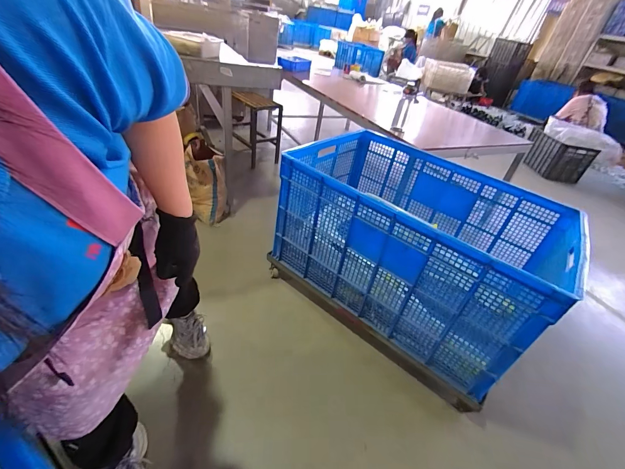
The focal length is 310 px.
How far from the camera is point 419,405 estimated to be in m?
1.11

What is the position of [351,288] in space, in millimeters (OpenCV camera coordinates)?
(165, 226, 1296)

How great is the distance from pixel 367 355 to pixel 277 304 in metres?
0.45

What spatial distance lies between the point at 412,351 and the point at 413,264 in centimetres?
40.1

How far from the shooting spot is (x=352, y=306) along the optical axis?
1328 mm

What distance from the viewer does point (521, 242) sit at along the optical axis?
141.4cm

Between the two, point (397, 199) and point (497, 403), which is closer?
point (497, 403)

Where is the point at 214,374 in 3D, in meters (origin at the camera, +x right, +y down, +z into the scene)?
(-0.367, 0.524, 1.153)

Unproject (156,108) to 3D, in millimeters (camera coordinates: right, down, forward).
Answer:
(-146, -117, 288)

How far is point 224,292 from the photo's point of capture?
1.44 metres

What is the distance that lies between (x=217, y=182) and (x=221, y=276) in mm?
557

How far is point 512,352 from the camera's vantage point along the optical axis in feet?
3.09

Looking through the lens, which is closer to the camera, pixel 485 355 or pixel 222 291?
pixel 485 355

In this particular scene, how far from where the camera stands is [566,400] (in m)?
1.25

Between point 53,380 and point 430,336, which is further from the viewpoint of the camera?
point 430,336

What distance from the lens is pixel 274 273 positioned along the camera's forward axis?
5.105ft

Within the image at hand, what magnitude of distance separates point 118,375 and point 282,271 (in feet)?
3.20

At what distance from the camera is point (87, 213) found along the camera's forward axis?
208 millimetres

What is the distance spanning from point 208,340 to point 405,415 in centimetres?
77.4

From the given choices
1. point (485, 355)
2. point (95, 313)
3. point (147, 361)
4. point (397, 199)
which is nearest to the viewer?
point (95, 313)

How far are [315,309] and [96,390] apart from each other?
37.79 inches

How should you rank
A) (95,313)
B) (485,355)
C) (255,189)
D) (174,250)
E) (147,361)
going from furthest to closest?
(255,189) → (147,361) → (485,355) → (95,313) → (174,250)

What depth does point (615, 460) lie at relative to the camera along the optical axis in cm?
99.4
